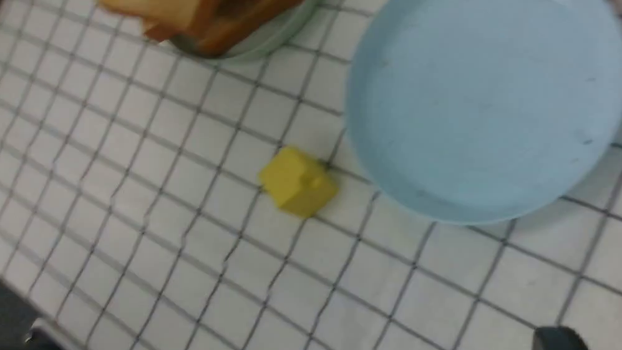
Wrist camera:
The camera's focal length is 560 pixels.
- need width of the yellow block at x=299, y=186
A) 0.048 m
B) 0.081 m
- A) 0.048 m
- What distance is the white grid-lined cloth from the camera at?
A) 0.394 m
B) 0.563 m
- A) 0.394 m
